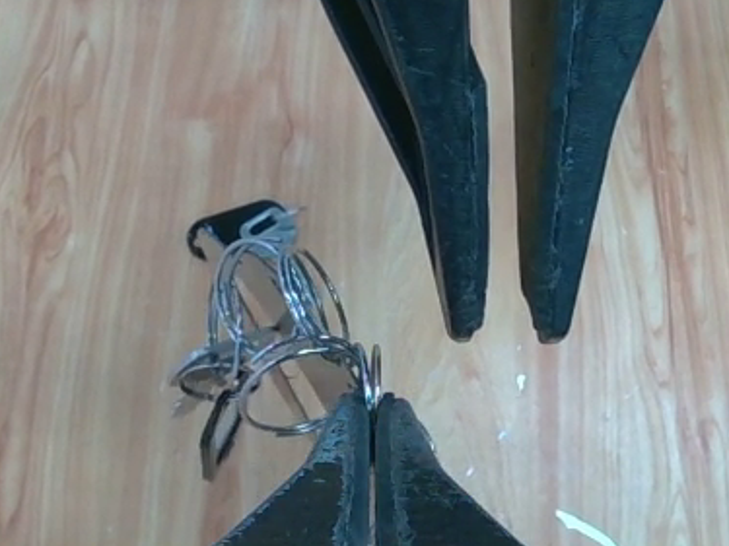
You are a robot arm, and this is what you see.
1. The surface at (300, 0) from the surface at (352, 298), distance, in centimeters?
17.8 cm
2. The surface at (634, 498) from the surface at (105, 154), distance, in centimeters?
29.9 cm
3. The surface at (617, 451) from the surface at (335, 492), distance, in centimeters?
28.6 cm
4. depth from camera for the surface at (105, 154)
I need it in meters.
0.427 m
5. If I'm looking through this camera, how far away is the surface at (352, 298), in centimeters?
39.1 cm
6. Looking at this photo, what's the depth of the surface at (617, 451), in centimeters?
35.7 cm
